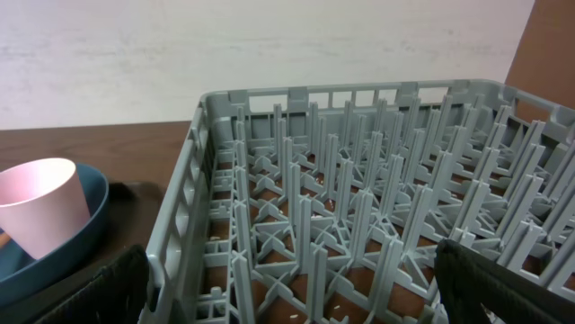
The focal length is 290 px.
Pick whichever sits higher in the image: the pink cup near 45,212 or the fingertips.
the pink cup near 45,212
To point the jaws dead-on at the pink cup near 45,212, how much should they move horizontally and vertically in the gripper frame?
left 8.3 in and down 3.0 in
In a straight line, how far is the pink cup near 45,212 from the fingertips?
10.4 in
